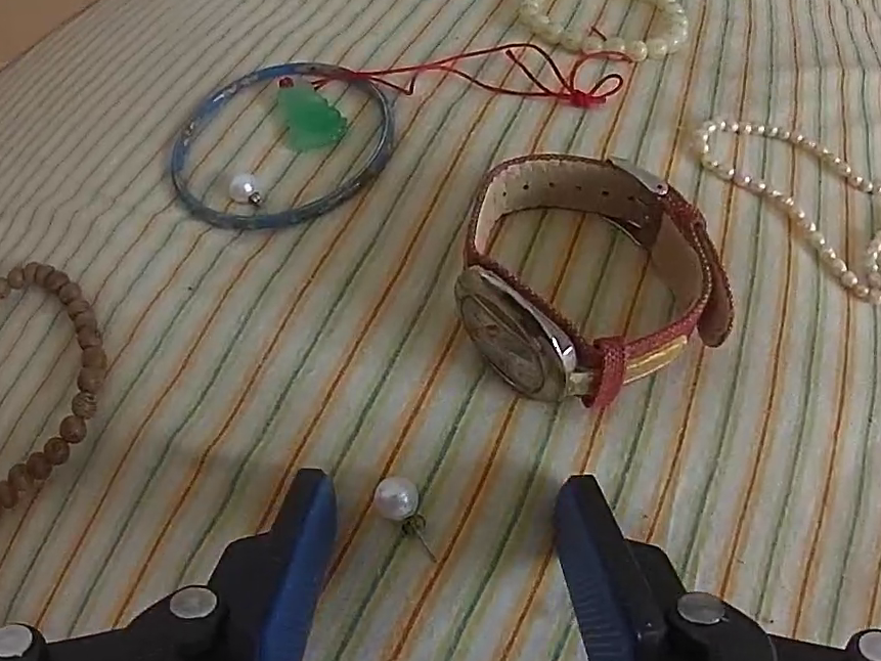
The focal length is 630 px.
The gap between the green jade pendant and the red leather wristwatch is 6 cm.
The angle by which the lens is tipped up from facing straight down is 30°.
